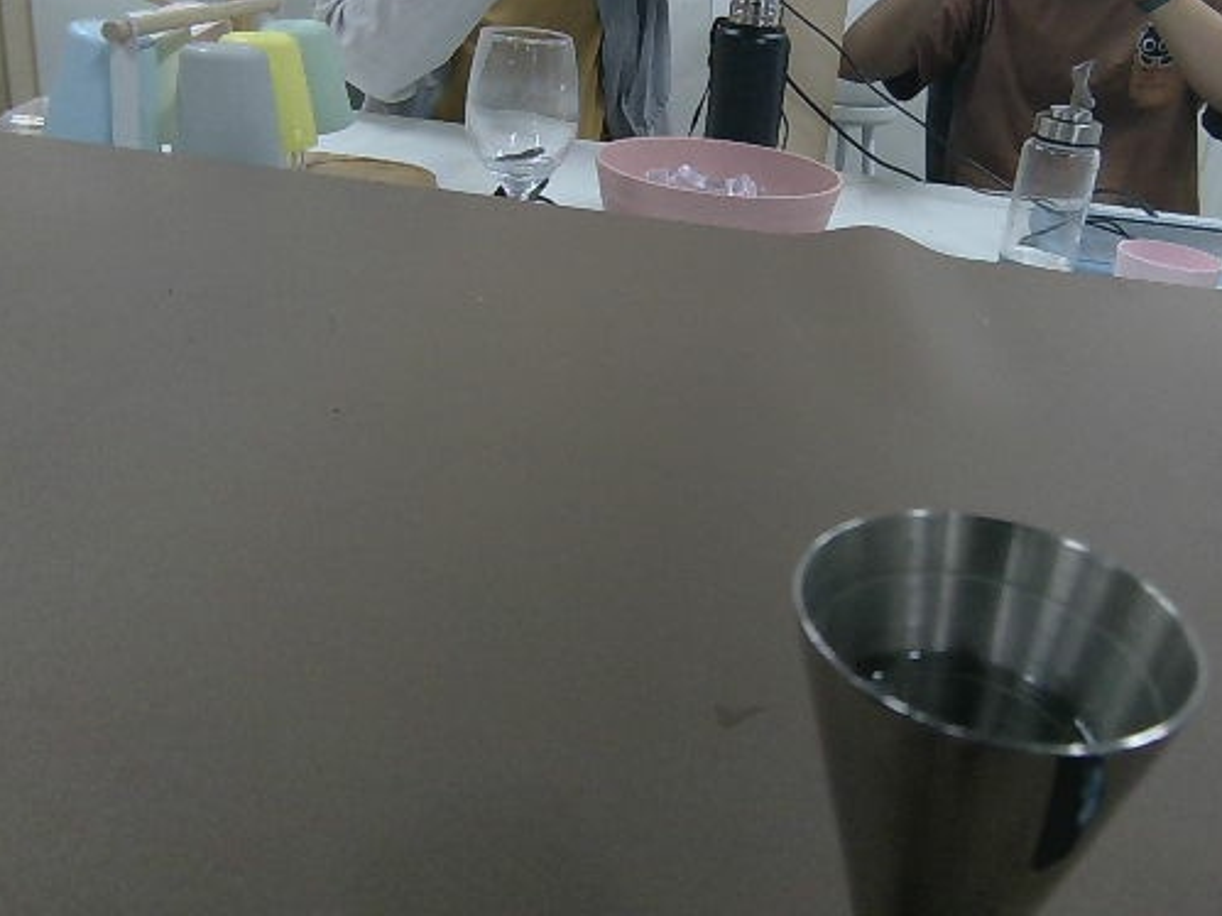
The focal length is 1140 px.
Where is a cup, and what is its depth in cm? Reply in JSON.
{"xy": [1000, 677], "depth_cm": 15.4}
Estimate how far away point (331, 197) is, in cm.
67.8
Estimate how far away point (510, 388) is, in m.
0.457
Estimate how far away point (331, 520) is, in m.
0.352
